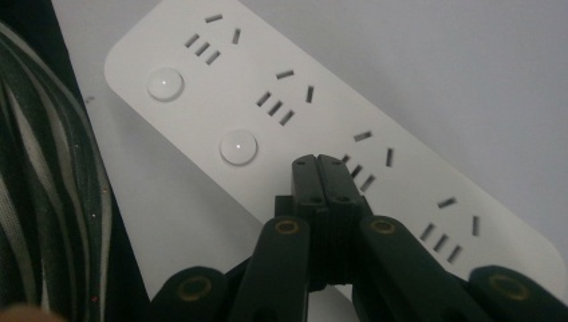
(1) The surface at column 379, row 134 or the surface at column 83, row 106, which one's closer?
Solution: surface at column 379, row 134
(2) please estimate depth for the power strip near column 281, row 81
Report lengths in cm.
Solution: 12.5
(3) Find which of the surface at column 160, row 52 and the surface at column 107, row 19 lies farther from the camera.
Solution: surface at column 107, row 19
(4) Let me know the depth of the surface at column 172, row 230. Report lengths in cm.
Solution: 14.2
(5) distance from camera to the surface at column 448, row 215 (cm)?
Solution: 11.3
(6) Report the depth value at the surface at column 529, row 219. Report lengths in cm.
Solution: 14.4
